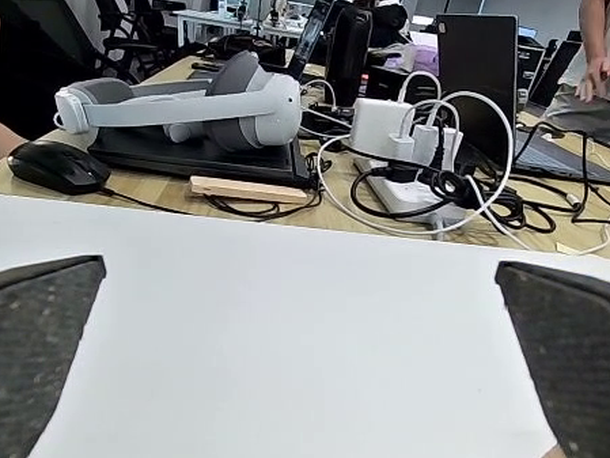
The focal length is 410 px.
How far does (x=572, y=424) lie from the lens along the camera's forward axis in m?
0.069

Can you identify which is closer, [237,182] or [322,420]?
[322,420]

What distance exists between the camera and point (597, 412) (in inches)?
2.49

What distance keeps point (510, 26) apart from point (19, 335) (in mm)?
794

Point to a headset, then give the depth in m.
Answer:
(194, 105), 0.487 m

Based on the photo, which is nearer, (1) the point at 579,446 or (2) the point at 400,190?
(1) the point at 579,446

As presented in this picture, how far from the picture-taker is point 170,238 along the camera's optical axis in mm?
367

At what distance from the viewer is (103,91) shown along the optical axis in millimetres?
527

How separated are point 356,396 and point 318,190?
32.1cm

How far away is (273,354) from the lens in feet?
0.846

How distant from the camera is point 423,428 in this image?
0.732 ft

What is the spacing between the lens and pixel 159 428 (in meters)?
0.200

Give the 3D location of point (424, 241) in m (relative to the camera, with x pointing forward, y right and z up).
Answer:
(0.434, 0.126, -0.013)

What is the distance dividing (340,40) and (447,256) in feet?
2.571

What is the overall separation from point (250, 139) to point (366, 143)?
156 millimetres

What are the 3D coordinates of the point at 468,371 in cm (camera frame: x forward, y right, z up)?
(26.8, 10.9, -9.5)

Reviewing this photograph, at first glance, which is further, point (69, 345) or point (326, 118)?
point (326, 118)

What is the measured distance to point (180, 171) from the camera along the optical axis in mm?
489
